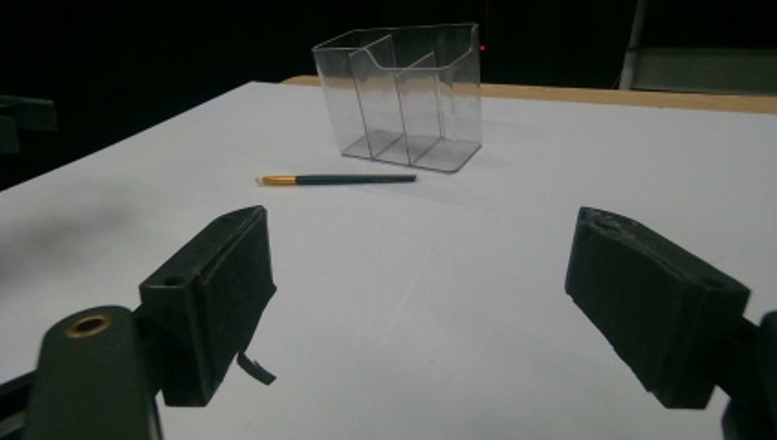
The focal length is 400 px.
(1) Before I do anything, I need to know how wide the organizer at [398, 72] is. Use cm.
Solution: 13.3
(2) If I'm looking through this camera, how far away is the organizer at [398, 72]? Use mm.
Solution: 296
